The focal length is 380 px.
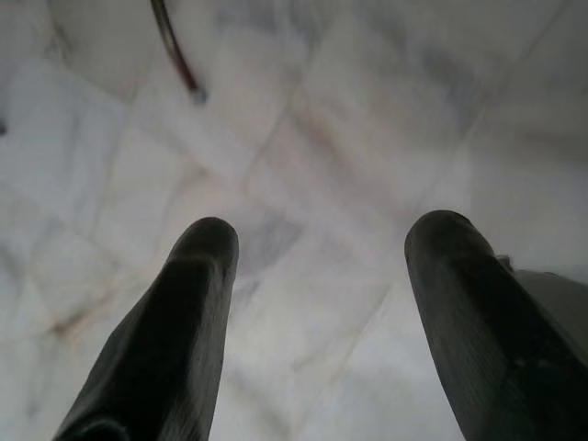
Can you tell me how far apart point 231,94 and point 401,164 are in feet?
1.02

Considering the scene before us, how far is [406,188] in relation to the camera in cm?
59.3

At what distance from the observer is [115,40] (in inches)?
29.86

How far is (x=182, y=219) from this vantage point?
683 millimetres

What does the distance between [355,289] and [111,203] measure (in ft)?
1.64

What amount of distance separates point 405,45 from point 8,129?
84.0 cm

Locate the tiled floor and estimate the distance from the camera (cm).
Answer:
[303,148], 62.3 cm

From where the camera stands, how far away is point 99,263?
75.1 cm

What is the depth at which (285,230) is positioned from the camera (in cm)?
64.1

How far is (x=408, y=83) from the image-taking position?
58.3 centimetres

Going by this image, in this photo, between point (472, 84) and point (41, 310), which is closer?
point (472, 84)

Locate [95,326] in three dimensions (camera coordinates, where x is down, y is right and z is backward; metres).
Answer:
(0.220, -0.414, -0.763)

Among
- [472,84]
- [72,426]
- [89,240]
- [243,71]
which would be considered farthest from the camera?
[89,240]

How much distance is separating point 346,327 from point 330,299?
0.06m

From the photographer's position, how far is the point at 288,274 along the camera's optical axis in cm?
64.7

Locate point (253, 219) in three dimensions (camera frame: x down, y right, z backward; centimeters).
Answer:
(-0.1, -7.6, -65.2)

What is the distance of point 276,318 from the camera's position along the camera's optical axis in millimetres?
658

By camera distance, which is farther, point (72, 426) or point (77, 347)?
point (77, 347)
